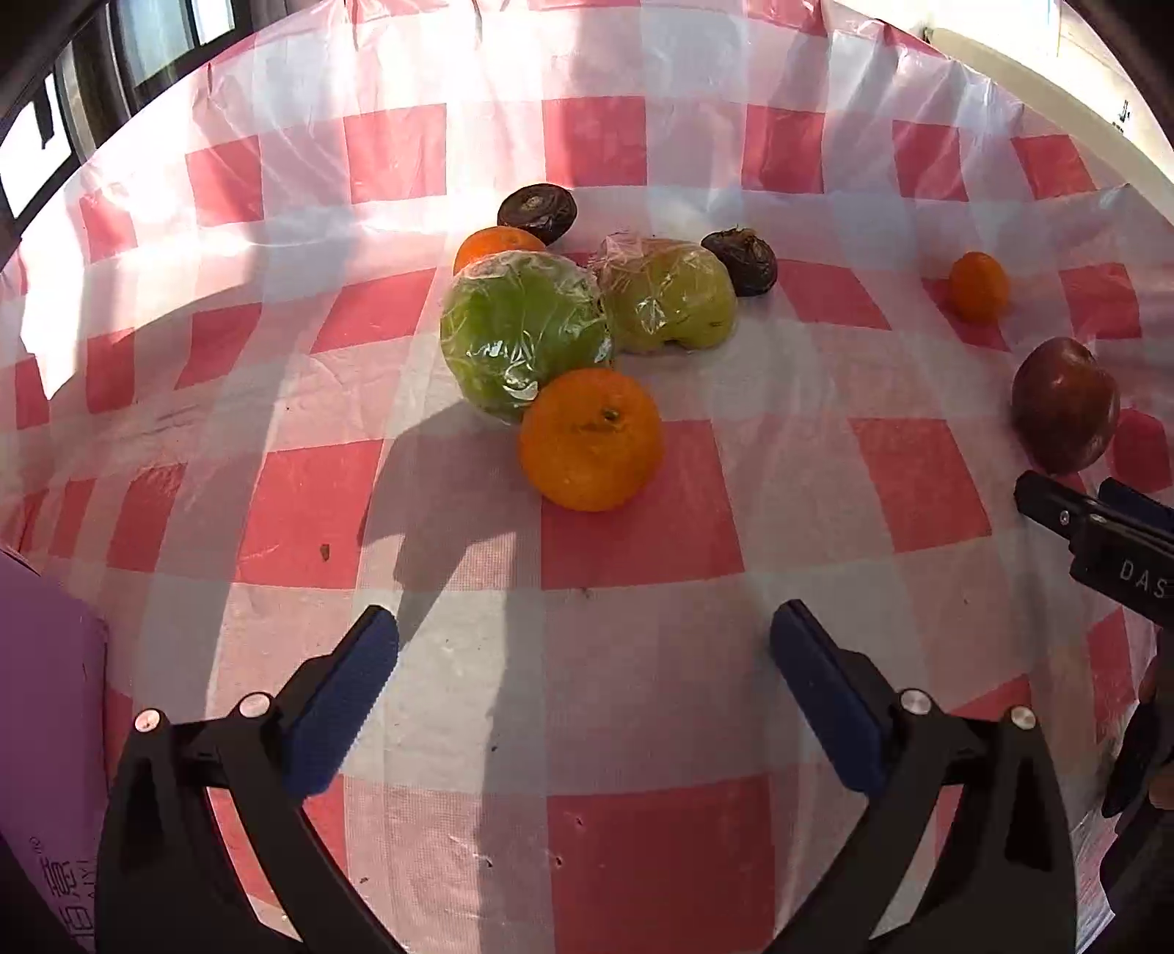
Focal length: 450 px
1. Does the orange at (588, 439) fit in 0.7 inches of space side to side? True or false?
False.
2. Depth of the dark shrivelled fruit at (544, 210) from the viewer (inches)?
7.5 inches.
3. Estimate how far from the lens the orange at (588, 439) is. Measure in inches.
4.2 inches.
